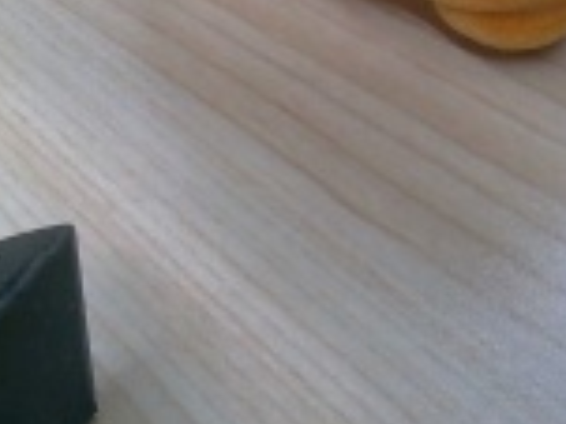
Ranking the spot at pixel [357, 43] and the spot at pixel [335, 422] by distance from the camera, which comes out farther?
the spot at pixel [357, 43]
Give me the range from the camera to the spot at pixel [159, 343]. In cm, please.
10.6 cm
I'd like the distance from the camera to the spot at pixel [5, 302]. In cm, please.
7.3 cm
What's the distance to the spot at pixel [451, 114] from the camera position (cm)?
11.7 cm
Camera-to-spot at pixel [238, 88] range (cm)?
12.2 cm
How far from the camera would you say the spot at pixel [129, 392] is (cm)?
10.3 cm
